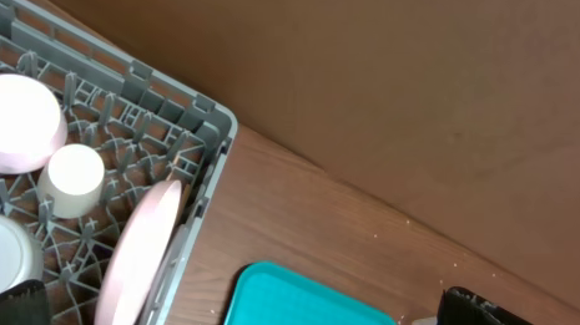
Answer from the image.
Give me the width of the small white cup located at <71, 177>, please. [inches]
The small white cup located at <71, 177> is approximately 2.7 in in width.

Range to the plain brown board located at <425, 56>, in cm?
In this image, the depth of the plain brown board located at <425, 56> is roughly 44.7 cm.

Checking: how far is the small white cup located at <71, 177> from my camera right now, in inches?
From the viewpoint of this photo, the small white cup located at <71, 177> is 16.9 in away.

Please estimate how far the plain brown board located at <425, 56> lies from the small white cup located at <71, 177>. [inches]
The Euclidean distance from the plain brown board located at <425, 56> to the small white cup located at <71, 177> measures 16.0 in.

